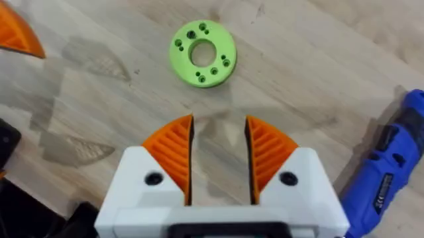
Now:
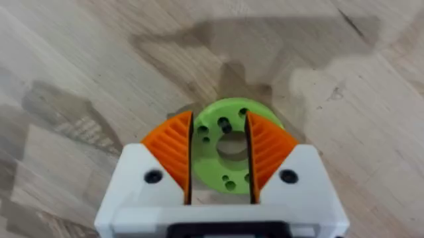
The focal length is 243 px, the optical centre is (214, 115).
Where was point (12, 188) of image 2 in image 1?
[51, 120]
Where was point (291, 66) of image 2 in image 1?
[229, 0]
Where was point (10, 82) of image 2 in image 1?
[55, 40]
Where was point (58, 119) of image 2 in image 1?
[85, 61]
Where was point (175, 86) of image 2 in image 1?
[159, 24]
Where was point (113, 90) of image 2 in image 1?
[120, 34]
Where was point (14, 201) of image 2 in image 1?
[51, 131]
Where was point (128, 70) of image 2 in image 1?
[129, 19]
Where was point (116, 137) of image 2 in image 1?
[123, 66]
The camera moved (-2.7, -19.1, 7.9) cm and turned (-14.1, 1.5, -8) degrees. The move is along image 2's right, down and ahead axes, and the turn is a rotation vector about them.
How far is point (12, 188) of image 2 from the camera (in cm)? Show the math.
Match in image 1: (51, 120)
Lens distortion: small
Corrected for the turn = (51, 120) rotated by (14.1, -1.5, 8) degrees = (40, 34)
Parallax in y = 34 − 188 = -154 px
Pixels from centre = 34 − 115 = -81 px
Depth = (focal length × move down − pixels from centre × move ahead) / parallax = (243 × (-19.1) − (-81) × 7.9) / (-154) = (-4641.3 − (-639.9)) / (-154) = -4001.4 / (-154) = 26.0 cm
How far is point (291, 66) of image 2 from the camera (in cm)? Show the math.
Match in image 1: (229, 0)
Lens distortion: small
Corrected for the turn = (229, 0) rotated by (14.1, -1.5, 8) degrees = (248, -81)
Parallax in y = -81 − 66 = -147 px
Pixels from centre = -81 − 115 = -196 px
Depth = (focal length × move down − pixels from centre × move ahead) / parallax = (243 × (-19.1) − (-196) × 7.9) / (-147) = (-4641.3 − (-1548.4)) / (-147) = -3092.9 / (-147) = 21.0 cm
